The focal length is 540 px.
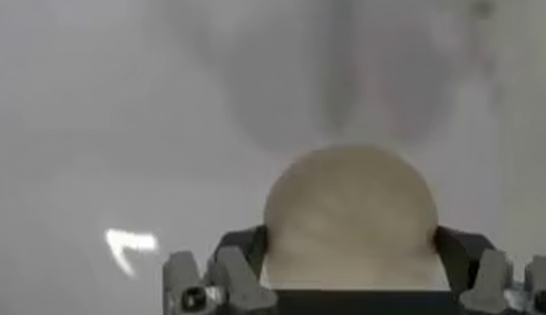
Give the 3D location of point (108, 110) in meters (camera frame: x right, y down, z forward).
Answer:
(-0.099, -0.029, 0.335)

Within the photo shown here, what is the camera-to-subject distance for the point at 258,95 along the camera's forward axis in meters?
0.340

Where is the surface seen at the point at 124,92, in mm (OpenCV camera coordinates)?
(-90, -40, 334)

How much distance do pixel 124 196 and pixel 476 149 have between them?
232 millimetres

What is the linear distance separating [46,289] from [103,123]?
10.4 centimetres

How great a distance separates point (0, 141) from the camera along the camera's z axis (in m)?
0.329

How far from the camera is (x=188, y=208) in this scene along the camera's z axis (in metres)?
0.343

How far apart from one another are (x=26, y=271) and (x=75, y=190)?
55 mm

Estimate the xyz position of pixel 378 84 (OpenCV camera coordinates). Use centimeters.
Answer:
(7.0, -4.8, 34.2)

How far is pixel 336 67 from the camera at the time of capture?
34.0 centimetres

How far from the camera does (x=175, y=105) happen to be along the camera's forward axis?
1.107 ft

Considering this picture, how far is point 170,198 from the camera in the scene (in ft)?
1.122

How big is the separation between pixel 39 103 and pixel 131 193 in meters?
0.075

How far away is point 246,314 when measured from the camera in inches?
5.78

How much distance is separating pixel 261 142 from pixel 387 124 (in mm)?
82

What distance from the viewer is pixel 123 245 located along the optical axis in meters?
0.342

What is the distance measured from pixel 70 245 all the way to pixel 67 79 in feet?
0.328

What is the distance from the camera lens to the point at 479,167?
355mm
